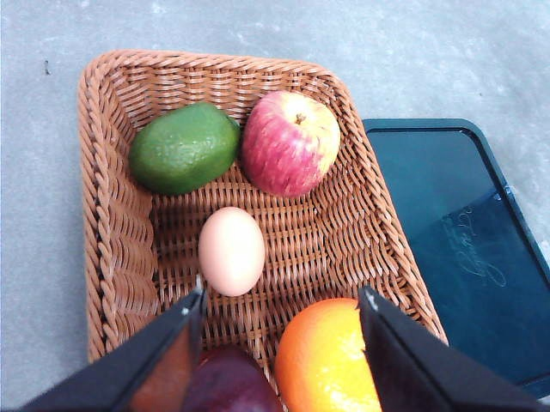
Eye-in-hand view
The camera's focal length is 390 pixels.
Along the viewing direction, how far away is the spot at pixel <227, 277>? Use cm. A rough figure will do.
24 centimeters

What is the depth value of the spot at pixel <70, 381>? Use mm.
76 millimeters

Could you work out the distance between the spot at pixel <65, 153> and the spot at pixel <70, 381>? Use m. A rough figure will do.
0.26 meters

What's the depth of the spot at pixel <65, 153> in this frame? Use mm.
293 millimeters

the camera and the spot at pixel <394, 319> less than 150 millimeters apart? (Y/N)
Y

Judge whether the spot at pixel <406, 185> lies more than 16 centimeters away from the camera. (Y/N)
Y

